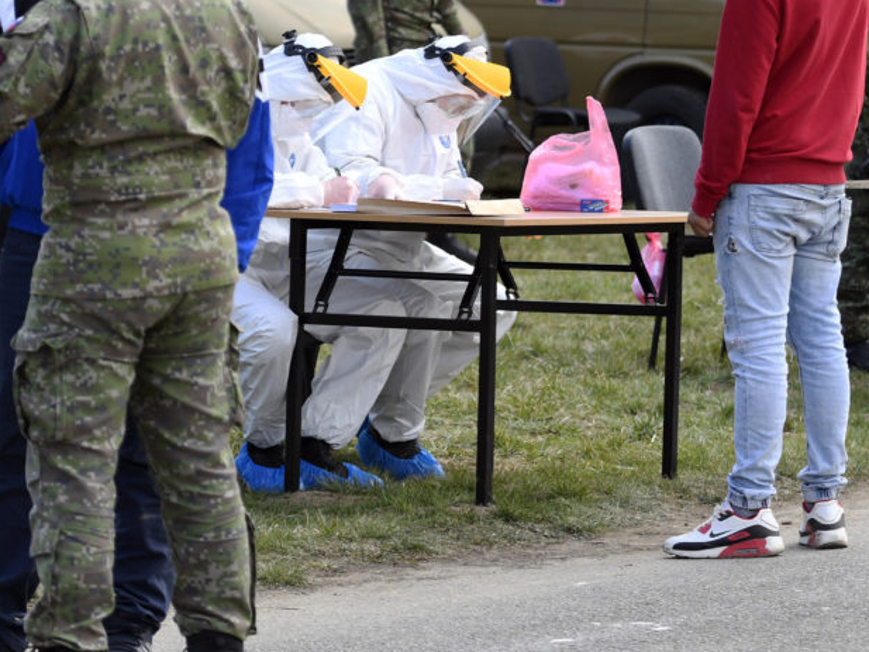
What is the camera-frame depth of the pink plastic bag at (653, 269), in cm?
1609.0
